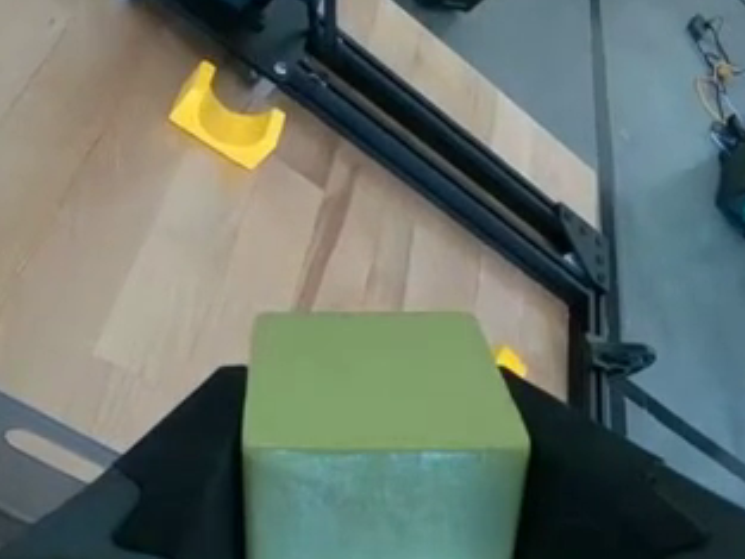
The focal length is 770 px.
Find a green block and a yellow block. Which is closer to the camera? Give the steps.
Green block: at (384, 426), depth ≈ 8.7 cm
Yellow block: at (236, 134), depth ≈ 47.7 cm
Comparison: 8.7 < 47.7
Answer: green block
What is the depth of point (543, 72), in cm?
294.3
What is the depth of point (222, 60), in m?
0.506
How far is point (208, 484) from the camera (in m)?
0.073
